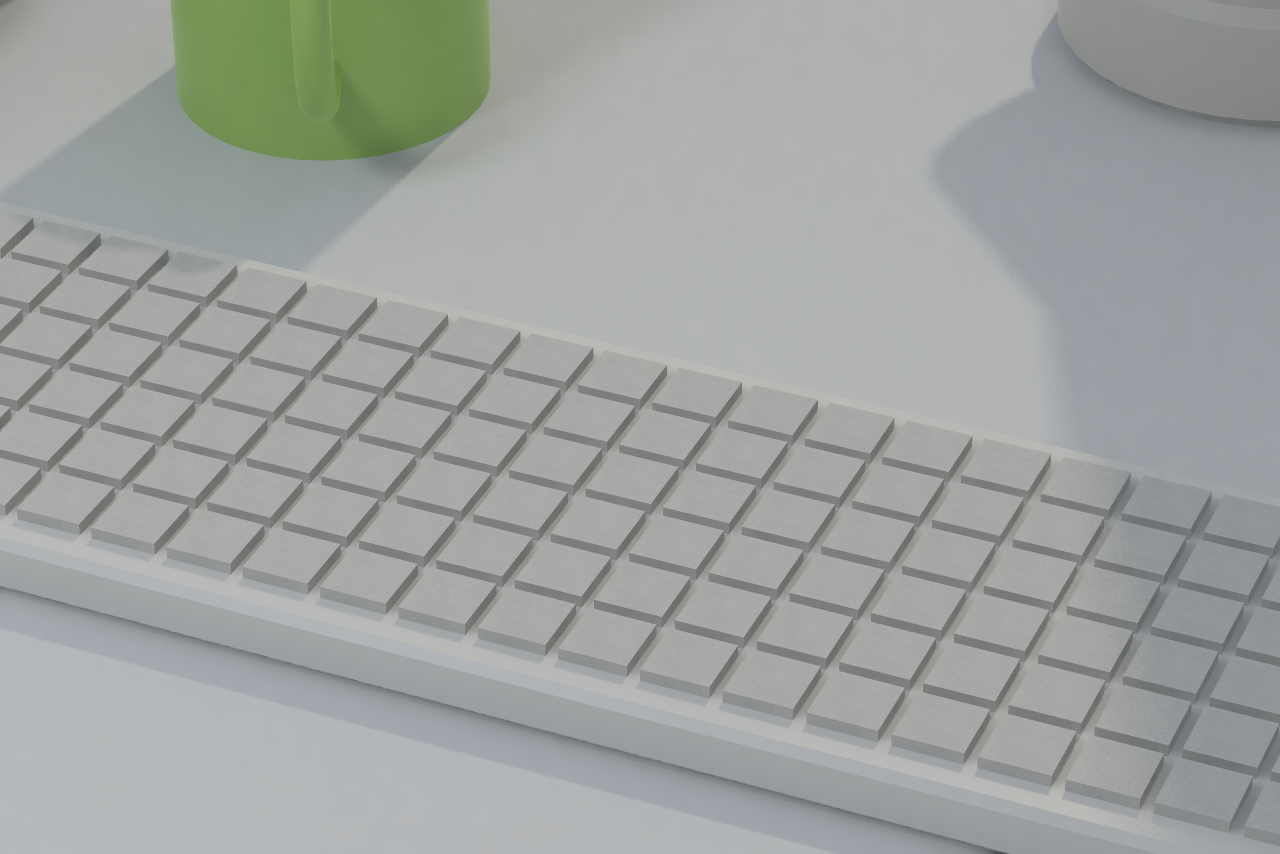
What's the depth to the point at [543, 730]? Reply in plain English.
It's roughly 92.1 cm from the lens.
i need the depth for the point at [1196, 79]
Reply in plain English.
Roughly 112.8 cm from the viewpoint.
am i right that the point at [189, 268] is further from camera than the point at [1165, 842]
Yep.
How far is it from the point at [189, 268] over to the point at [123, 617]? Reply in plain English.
It comes to 12.4 cm.
